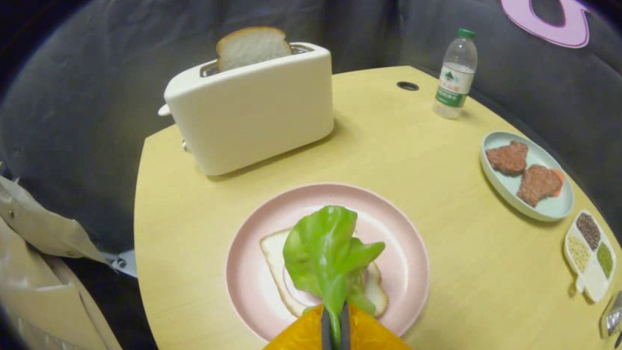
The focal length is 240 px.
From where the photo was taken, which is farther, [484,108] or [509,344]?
[484,108]

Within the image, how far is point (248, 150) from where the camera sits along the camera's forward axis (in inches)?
13.31

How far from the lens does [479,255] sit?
22.9 centimetres

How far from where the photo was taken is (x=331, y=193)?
0.282m

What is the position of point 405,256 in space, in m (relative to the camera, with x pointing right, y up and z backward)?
(0.098, -0.096, -0.227)

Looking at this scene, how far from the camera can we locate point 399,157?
360 millimetres

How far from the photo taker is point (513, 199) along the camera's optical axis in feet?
0.807

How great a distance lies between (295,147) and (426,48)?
61.5cm

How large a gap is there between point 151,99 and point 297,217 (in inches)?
23.99

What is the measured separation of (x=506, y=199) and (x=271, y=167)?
1.146 ft

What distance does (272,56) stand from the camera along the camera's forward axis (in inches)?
11.24

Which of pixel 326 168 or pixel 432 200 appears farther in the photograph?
pixel 326 168

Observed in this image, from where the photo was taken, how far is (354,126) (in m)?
0.425

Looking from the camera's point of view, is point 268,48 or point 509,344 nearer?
point 509,344

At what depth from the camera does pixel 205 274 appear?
25.0cm

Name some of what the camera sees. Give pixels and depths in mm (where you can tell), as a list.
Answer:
- clear plastic water bottle [456, 75]
- leafy greens [326, 254]
- oval pale-blue dish [546, 209]
- boxy cream toaster [253, 112]: 296 mm

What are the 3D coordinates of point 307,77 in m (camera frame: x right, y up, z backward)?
(-0.008, 0.143, -0.290)

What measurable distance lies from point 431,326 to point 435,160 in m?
0.277
